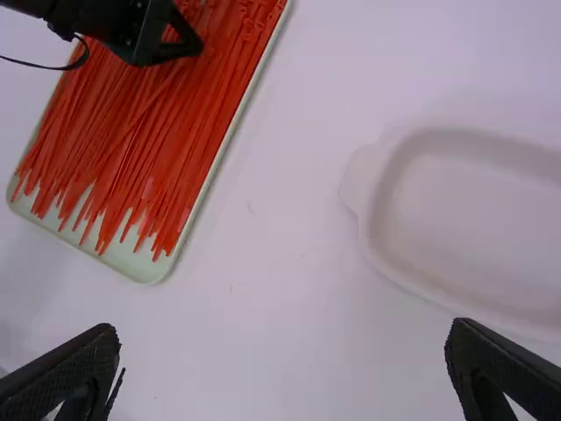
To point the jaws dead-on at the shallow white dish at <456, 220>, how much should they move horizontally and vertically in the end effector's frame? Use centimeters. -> Move the gripper 15cm to the right and 6cm down.
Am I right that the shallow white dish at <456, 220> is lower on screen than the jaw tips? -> No.
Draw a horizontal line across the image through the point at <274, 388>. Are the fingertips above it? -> Yes.
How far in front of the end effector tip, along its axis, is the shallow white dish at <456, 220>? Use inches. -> 8in along the approach axis.
